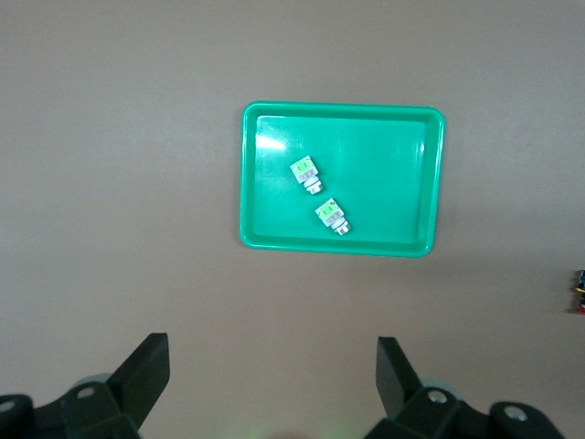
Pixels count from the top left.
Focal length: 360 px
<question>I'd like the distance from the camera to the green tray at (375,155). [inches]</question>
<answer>24.3</answer>
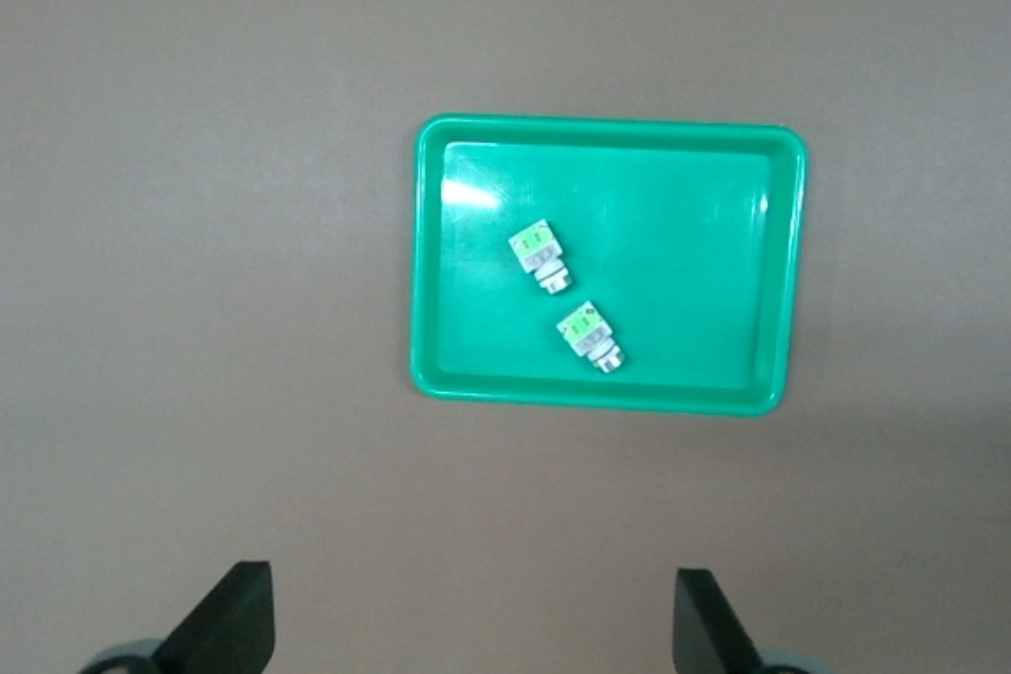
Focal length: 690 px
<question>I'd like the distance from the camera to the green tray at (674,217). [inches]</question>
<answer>24.3</answer>
